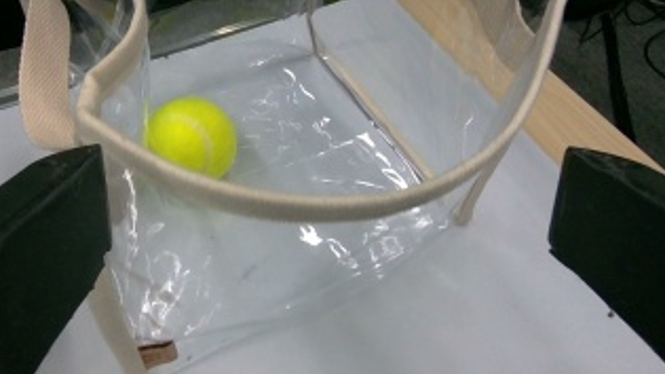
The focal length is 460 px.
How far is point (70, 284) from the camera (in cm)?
7.3
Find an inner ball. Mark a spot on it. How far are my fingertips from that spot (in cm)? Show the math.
Where the fingertips would meet: pixel (326, 159), depth: about 11.2 cm
Inner ball: pixel (193, 134), depth: about 30.8 cm
Forward = object depth - fingertip depth = 30.8 - 11.2 = 19.6 cm
Right of the fingertips: about -7.4 cm
Down from the fingertips: about -0.5 cm
Distance = sqrt(forward^2 + right^2 + down^2) = sqrt(19.6^2 + (-7.4)^2 + (-0.5)^2) = 21.0 cm
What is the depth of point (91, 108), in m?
0.119
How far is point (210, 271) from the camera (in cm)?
31.2
